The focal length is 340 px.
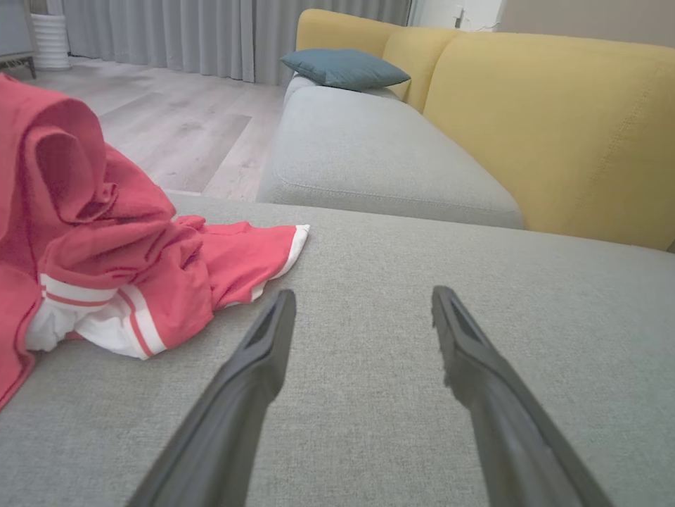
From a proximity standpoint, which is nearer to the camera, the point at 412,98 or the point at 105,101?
the point at 412,98

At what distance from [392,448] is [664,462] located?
20.1 cm

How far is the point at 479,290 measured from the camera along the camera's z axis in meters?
0.34

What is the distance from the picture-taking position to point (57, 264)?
0.20 metres

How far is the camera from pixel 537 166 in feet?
2.43

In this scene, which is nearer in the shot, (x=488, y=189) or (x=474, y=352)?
(x=474, y=352)

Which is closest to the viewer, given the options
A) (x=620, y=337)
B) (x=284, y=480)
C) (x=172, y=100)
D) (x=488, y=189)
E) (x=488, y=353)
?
(x=488, y=353)

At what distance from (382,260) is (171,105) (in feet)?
7.69

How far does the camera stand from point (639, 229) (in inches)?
25.52

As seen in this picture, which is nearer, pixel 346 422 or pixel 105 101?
pixel 346 422

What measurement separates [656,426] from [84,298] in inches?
16.42

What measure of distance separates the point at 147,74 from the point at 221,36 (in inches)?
29.93

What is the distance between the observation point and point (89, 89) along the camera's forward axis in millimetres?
2296

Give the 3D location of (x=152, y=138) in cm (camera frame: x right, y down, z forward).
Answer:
(-87.1, -54.2, 168.8)

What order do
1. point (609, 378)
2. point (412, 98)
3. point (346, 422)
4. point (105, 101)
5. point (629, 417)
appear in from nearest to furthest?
1. point (346, 422)
2. point (629, 417)
3. point (609, 378)
4. point (412, 98)
5. point (105, 101)

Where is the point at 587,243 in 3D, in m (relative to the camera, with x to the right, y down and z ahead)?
(0.394, -0.016, 0.510)

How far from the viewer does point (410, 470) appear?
198 mm

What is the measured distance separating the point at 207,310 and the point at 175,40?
381.0cm

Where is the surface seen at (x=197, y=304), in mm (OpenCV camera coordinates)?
(-99, 36, 249)

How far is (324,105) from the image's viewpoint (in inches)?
44.30

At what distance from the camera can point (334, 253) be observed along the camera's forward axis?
372 millimetres

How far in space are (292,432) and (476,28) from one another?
219.1 centimetres

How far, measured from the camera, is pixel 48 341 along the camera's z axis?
8.85 inches
